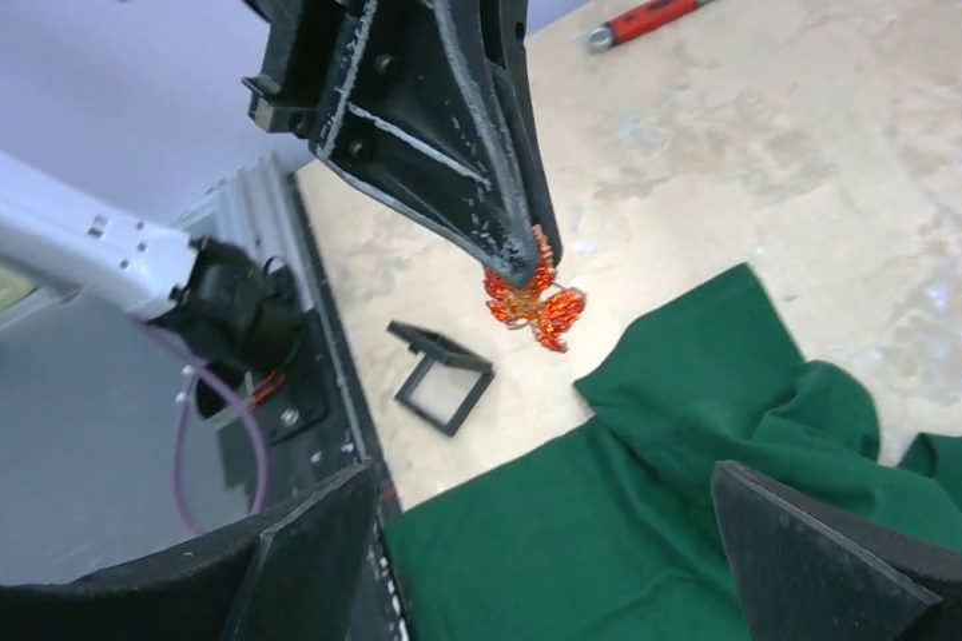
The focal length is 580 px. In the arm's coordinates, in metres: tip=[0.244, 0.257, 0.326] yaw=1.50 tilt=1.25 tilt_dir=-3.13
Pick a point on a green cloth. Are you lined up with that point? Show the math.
Green cloth: at (565, 550)
Where the gripper would land, going straight down: (654, 581)
Gap right in the picture ≈ -0.066 m
Gap up in the picture ≈ 0.024 m
Picture right, in the arm's axes = (cos(yaw), sin(yaw)) = (cos(1.50), sin(1.50)) = (0.071, 0.997)
Picture up, in the arm's axes = (-sin(yaw), cos(yaw)) = (-0.997, 0.071)
Move = gap right × picture right + gap up × picture up = -0.066 × (0.071, 0.997) + 0.024 × (-0.997, 0.071) = (-0.029, -0.064) m
Target = tip + move = (0.244, 0.257) + (-0.029, -0.064) = (0.215, 0.193) m
Length of the move = √((-0.029)² + (-0.064)²) = 0.070 m
Lined up (within 0.02 m)? 0.070 ≥ 0.02, so no
